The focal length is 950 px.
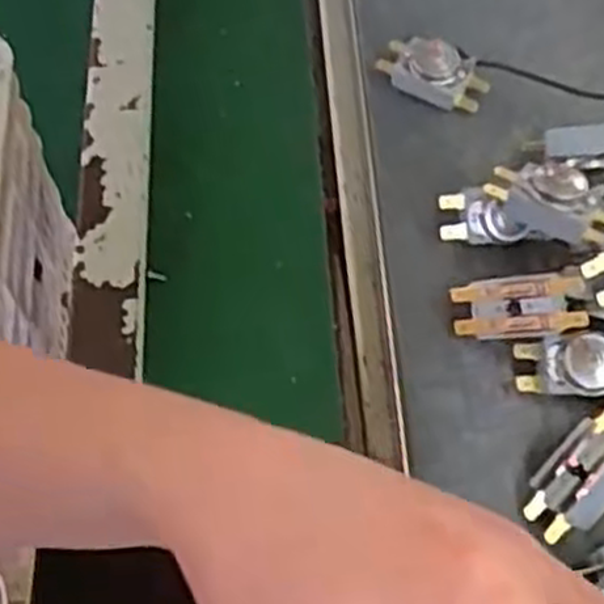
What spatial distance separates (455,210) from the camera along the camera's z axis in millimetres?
466

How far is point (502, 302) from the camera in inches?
17.10

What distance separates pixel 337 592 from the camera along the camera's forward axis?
0.215 meters

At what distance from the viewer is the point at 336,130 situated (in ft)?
1.796

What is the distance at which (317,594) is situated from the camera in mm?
217

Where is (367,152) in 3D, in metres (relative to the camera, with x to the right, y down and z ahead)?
(0.036, -0.084, 0.528)

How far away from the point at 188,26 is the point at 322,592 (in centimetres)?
43.0

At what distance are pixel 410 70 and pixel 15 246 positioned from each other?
0.377 metres

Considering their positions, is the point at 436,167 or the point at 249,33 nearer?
the point at 436,167

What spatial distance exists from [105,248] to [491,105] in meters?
0.223

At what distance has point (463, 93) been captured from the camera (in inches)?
20.00

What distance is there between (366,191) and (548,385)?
0.153m

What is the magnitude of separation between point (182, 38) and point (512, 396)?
0.967ft

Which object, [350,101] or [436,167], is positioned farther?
[350,101]

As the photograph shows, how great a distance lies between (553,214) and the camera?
16.93 inches

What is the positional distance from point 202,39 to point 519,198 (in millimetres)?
231

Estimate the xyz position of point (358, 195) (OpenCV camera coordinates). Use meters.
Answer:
(0.031, -0.059, 0.523)

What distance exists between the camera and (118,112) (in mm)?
555

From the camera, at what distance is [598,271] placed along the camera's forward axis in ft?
1.383

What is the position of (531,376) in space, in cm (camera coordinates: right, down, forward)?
(10.2, 3.3, 43.2)
